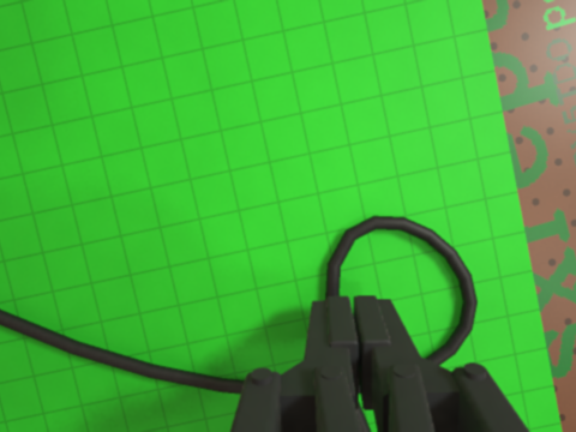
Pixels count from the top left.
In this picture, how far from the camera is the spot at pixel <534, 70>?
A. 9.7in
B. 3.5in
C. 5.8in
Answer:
C
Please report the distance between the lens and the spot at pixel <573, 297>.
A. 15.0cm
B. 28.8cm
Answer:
A
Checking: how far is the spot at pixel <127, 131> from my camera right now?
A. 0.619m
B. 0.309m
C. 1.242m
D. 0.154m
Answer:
D
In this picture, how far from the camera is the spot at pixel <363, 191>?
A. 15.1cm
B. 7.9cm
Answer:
A
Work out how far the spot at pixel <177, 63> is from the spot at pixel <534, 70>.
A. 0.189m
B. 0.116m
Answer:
B
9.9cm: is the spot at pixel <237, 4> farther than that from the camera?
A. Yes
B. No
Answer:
A
